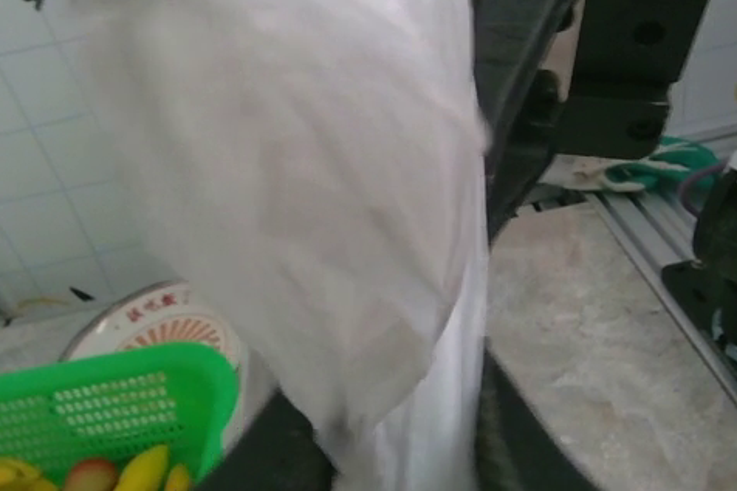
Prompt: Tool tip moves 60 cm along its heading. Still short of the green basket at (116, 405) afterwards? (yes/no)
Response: no

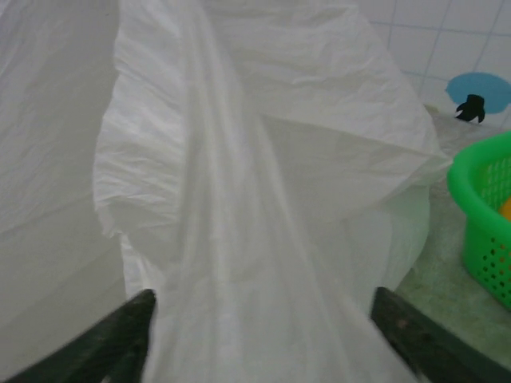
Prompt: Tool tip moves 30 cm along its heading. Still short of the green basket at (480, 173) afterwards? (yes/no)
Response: no

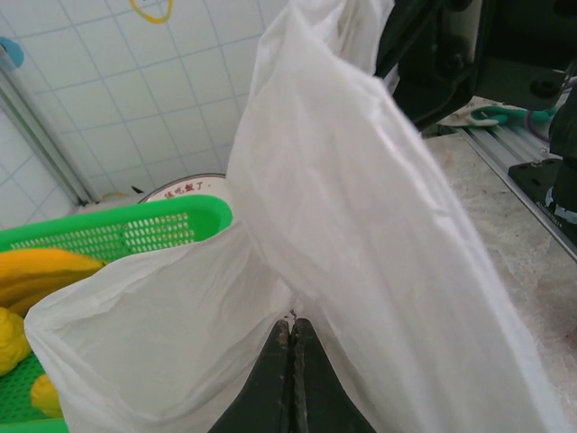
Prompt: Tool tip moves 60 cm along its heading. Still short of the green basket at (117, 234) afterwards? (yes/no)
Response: no

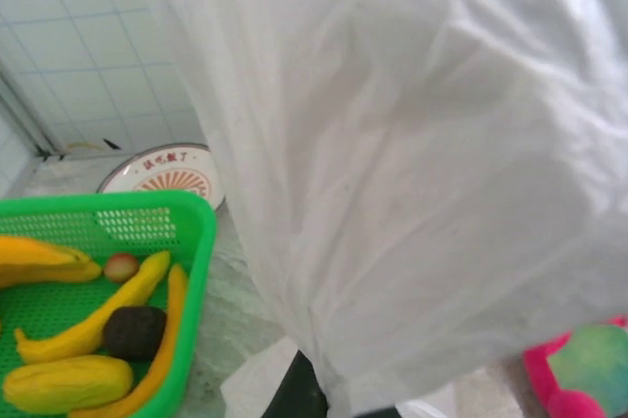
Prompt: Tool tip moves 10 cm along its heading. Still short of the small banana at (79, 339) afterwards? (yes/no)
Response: yes

